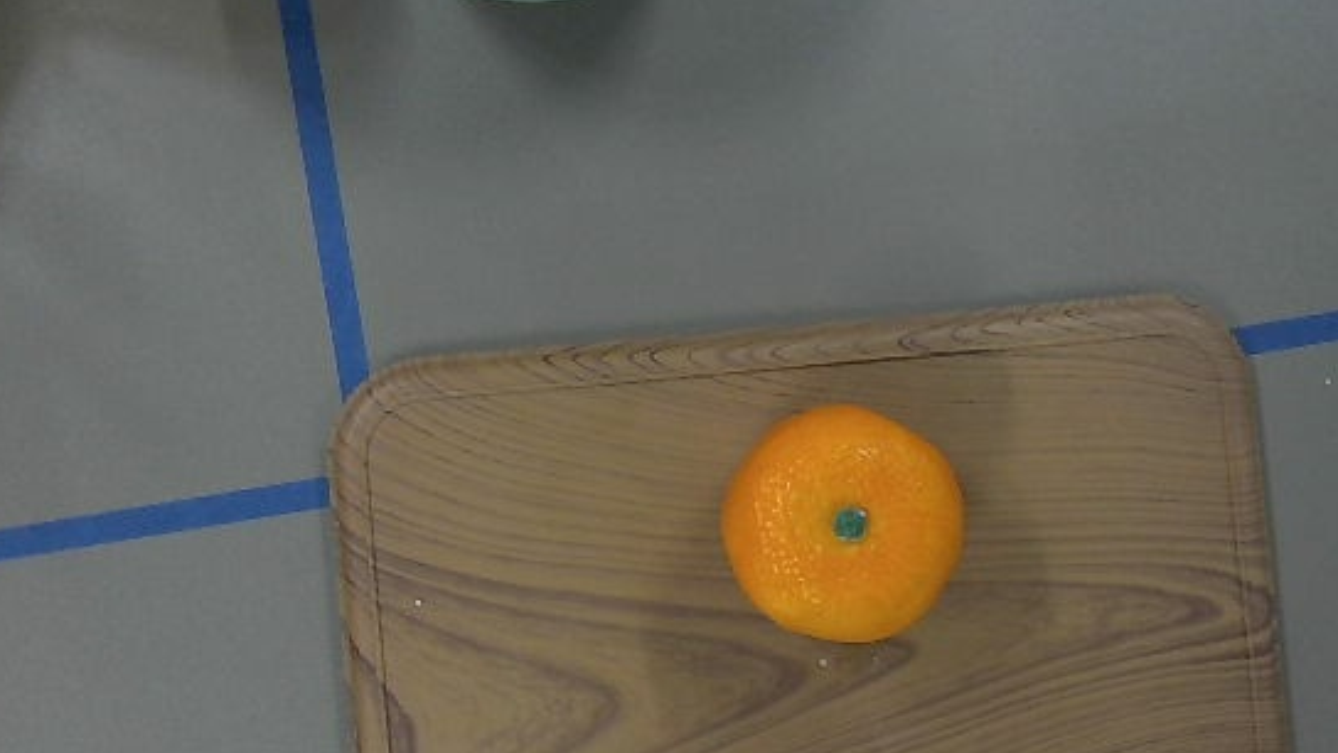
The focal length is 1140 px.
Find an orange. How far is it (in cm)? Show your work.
Location: (842, 515)
Edge pixels: (786, 625), (899, 423)
Size in the image = sqrt((899 - 786)^2 + (625 - 423)^2) = 231 px
Physical size: about 6.5 cm
Distance from the camera = focal length * physical size / size in the image = 1140 * 6.5 / 231 = 32.1 cm
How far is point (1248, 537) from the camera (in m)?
0.376
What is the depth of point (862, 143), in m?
0.383
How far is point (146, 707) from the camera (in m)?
0.362
